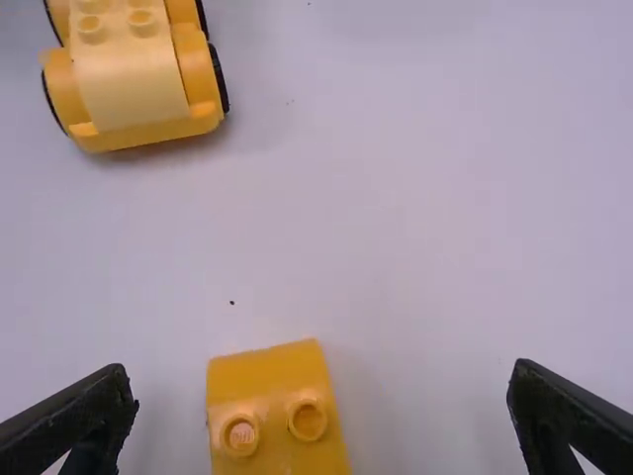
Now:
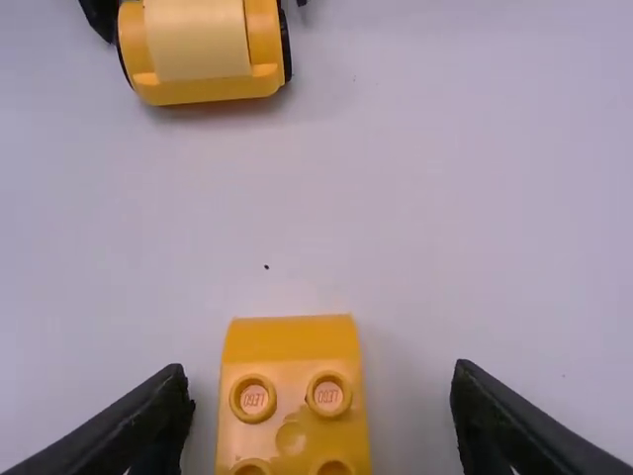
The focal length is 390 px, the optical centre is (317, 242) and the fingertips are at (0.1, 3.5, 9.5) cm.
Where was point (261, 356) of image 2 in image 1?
[243, 394]
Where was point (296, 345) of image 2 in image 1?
[272, 380]
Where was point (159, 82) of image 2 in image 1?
[97, 132]
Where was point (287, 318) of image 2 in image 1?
[260, 352]
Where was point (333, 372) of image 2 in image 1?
[309, 400]
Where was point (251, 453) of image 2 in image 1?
out of view
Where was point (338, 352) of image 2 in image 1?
[310, 378]
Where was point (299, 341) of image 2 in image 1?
[274, 375]
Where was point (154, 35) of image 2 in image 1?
[87, 87]
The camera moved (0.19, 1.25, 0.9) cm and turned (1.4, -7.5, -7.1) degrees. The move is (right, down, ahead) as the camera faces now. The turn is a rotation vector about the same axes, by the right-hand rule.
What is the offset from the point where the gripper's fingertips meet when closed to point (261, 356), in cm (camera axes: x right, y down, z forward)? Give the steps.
Match in image 1: (243, 394)
Lens distortion: small
Corrected for the turn = (243, 394) rotated by (-1.4, 7.5, 7.1) degrees = (276, 395)
Shift in y = 395 - 356 = 39 px
Pixels from centre = 395 - 242 = 153 px
Depth = (focal length * move down - pixels from centre * move ahead) / shift = (390 * 1.25 - 153 * 0.9) / 39 = (487.5 - 137.7) / 39 = 349.8 / 39 = 9.0 cm
Right of the camera = (x - centre x) * depth / focal length = (261 - 317) * 9.0 / 390 = -1.3 cm
Down from the camera = (y - centre y) * depth / focal length = (356 - 242) * 9.0 / 390 = 2.6 cm
From the fingertips = (right, down, depth) - fingertips = (-1.3, 2.6, 9.0) - (0.1, 3.5, 9.5) = (-1.4, -0.9, -0.5) cm
Between the fingers? yes
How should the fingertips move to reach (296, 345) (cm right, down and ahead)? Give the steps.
Match in image 1: (272, 380)
Lens distortion: small
Corrected for the turn = (272, 380) rotated by (-1.4, 7.5, 7.1) degrees = (306, 386)
Shift in y = 386 - 345 = 41 px
Pixels from centre = 386 - 242 = 144 px
Depth = (focal length * move down - pixels from centre * move ahead) / shift = (390 * 1.25 - 144 * 0.9) / 41 = (487.5 - 129.6) / 41 = 357.9 / 41 = 8.7 cm
Right of the camera = (x - centre x) * depth / focal length = (296 - 317) * 8.7 / 390 = -0.5 cm
Down from the camera = (y - centre y) * depth / focal length = (345 - 242) * 8.7 / 390 = 2.3 cm
From the fingertips = (right, down, depth) - fingertips = (-0.5, 2.3, 8.7) - (0.1, 3.5, 9.5) = (-0.6, -1.2, -0.8) cm
Between the fingers? maybe
